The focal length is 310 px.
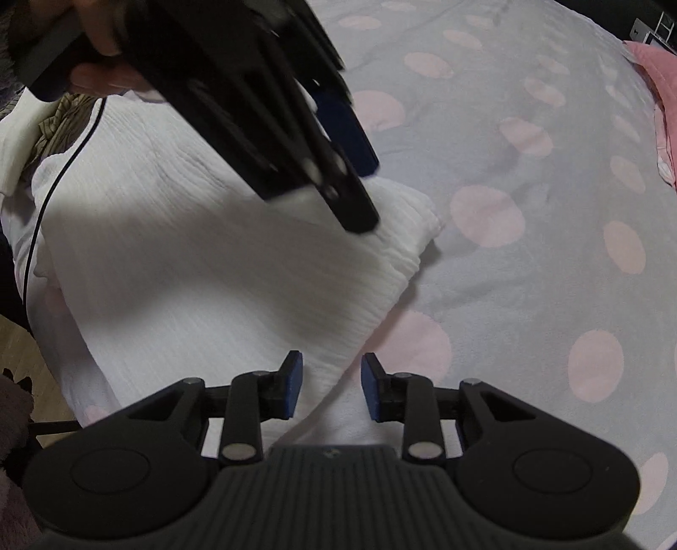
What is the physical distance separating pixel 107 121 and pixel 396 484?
447 mm

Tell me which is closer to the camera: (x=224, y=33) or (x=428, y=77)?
(x=224, y=33)

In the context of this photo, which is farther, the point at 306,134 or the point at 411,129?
the point at 411,129

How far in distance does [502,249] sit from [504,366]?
9.6 cm

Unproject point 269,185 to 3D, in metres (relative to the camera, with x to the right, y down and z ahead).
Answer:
(-0.020, -0.033, 0.099)

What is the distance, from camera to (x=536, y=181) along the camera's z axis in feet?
0.843

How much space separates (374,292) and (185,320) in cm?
13.1

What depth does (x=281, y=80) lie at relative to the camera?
81 mm

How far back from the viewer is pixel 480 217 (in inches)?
9.72

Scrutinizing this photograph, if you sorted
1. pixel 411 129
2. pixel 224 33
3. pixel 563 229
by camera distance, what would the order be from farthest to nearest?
pixel 411 129, pixel 563 229, pixel 224 33

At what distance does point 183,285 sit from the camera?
0.697 ft

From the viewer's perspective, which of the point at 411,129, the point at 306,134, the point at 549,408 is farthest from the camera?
the point at 411,129

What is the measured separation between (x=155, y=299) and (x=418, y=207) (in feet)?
0.652

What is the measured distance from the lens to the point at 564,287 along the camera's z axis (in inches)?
8.61

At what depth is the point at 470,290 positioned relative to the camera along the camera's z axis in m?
0.227

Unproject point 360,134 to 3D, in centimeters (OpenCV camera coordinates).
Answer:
(1.5, -8.3, 15.8)

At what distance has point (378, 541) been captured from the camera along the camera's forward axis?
0.035 meters

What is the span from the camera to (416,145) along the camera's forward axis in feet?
0.916

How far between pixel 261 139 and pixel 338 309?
0.399 ft

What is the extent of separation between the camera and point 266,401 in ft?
0.306

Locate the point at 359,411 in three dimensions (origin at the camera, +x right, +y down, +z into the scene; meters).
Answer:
(0.019, 0.084, 0.204)

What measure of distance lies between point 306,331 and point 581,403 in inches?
8.96

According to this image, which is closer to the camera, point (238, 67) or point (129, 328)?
point (238, 67)
